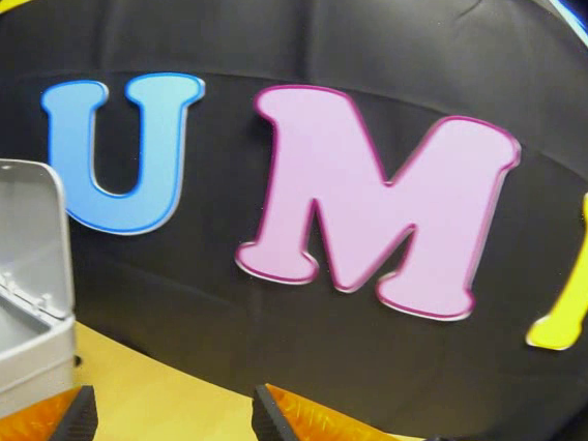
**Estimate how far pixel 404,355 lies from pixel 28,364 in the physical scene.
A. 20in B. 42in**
A.

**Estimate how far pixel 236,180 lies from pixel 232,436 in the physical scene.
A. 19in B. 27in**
A.

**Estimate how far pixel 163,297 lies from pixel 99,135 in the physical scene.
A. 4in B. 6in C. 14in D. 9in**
C.

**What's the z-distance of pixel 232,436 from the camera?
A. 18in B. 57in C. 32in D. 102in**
A.

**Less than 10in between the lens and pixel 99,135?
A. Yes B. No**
B.

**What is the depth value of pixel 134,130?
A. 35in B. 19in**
B.

